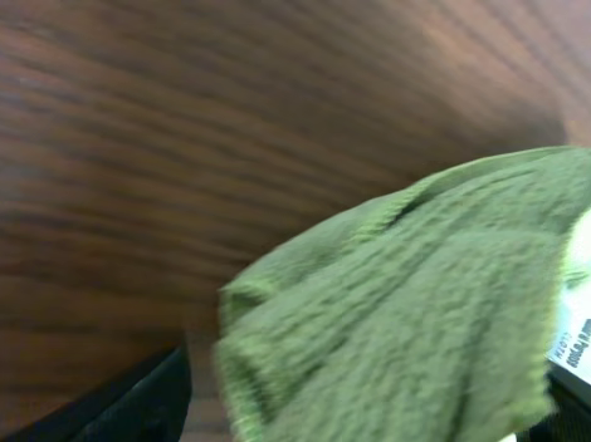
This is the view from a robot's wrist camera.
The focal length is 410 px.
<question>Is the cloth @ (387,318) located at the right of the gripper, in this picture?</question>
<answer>yes</answer>
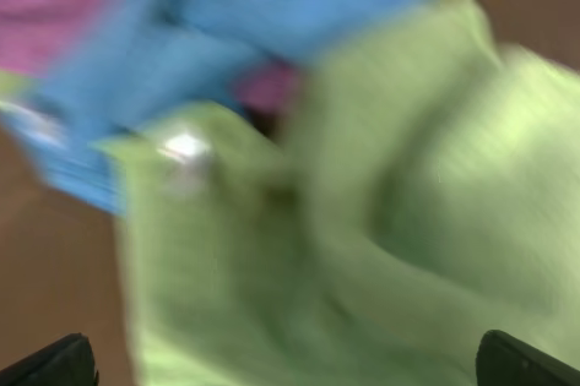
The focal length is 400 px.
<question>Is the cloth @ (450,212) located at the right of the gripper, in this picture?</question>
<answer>yes</answer>
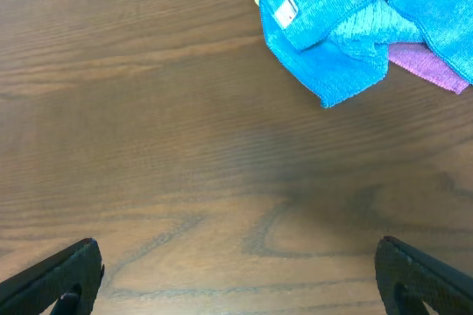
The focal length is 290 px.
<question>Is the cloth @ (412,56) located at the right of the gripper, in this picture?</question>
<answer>yes</answer>
